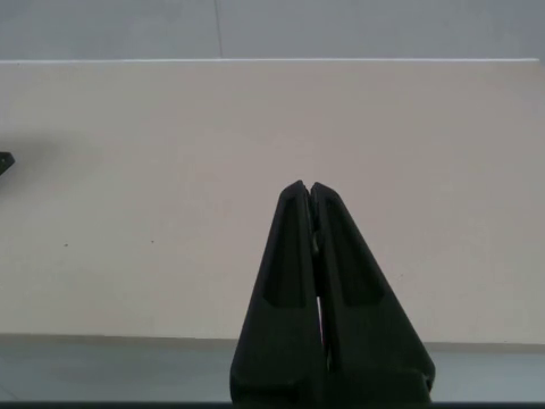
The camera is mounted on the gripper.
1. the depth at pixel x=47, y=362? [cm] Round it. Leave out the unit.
34
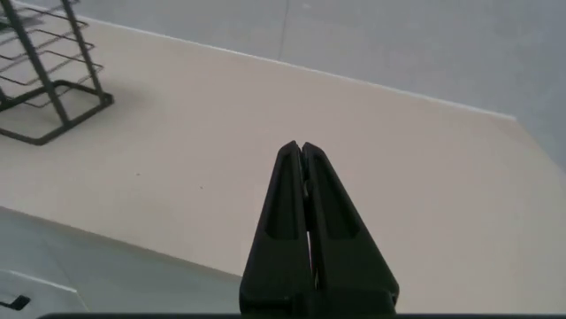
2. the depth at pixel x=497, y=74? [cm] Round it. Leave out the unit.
71
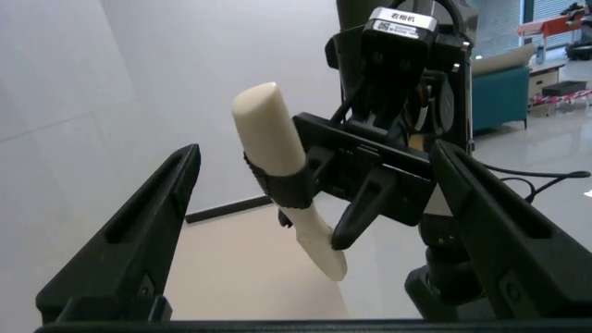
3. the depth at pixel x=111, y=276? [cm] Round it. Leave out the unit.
7
